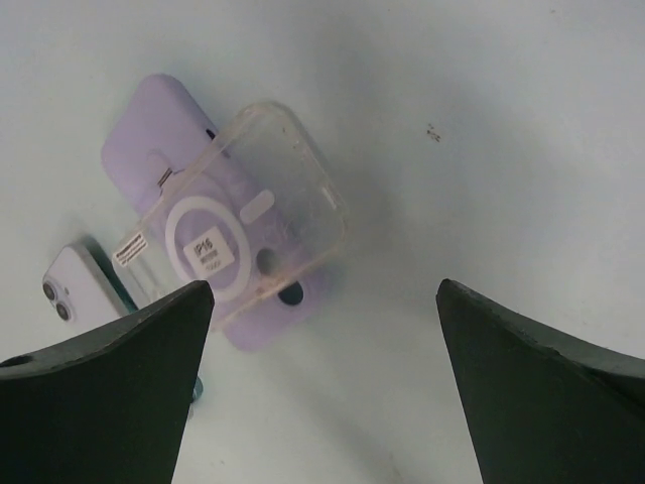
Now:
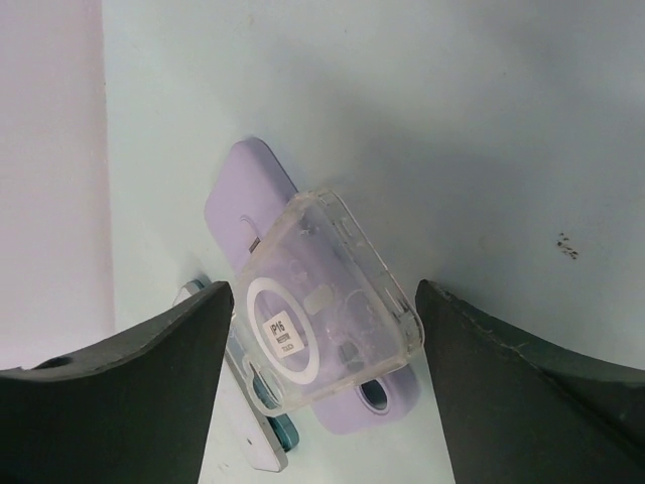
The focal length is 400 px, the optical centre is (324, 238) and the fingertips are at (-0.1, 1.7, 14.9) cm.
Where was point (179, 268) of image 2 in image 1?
[53, 237]
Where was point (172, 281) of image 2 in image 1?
[43, 254]
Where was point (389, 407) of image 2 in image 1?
[305, 301]
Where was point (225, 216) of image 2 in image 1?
[129, 154]
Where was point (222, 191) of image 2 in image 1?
[127, 128]
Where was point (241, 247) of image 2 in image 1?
[148, 184]
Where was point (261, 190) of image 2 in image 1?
[175, 121]
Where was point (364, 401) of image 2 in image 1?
[281, 305]
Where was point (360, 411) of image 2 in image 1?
[277, 315]
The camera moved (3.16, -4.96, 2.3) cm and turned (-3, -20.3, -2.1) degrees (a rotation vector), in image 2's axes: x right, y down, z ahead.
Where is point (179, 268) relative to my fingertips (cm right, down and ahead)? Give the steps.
Same point in image 1: (53, 237)
Lens distortion: small
Corrected for the turn = (53, 237) rotated by (3, 20.3, 2.1) degrees = (226, 211)
Shift in y = 211 - 268 = -57 px
Pixels from centre = 211 - 238 = -27 px
Depth = (focal length * move down - pixels from centre * move ahead) / shift = (400 * (-4.96) - (-27) * 2.3) / (-57) = (-1984 - (-62.1)) / (-57) = -1921.9 / (-57) = 33.7 cm
Right of the camera = (x - centre x) * depth / focal length = (179 - 324) * 33.7 / 400 = -12.2 cm
Down from the camera = (y - centre y) * depth / focal length = (268 - 238) * 33.7 / 400 = 2.5 cm
Offset = (right, down, depth) - fingertips = (-12.2, 2.5, 33.7) - (-0.1, 1.7, 14.9) = (-12.1, 0.8, 18.8) cm
Between the fingers? no
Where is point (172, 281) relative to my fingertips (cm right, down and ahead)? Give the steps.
Same point in image 1: (43, 254)
Lens distortion: small
Corrected for the turn = (43, 254) rotated by (3, 20.3, 2.1) degrees = (218, 226)
Shift in y = 226 - 281 = -55 px
Pixels from centre = 226 - 238 = -12 px
Depth = (focal length * move down - pixels from centre * move ahead) / shift = (400 * (-4.96) - (-12) * 2.3) / (-55) = (-1984 - (-27.6)) / (-55) = -1956.4 / (-55) = 35.6 cm
Right of the camera = (x - centre x) * depth / focal length = (172 - 324) * 35.6 / 400 = -13.5 cm
Down from the camera = (y - centre y) * depth / focal length = (281 - 238) * 35.6 / 400 = 3.8 cm
Offset = (right, down, depth) - fingertips = (-13.5, 3.8, 35.6) - (-0.1, 1.7, 14.9) = (-13.4, 2.1, 20.7) cm
Between the fingers? no
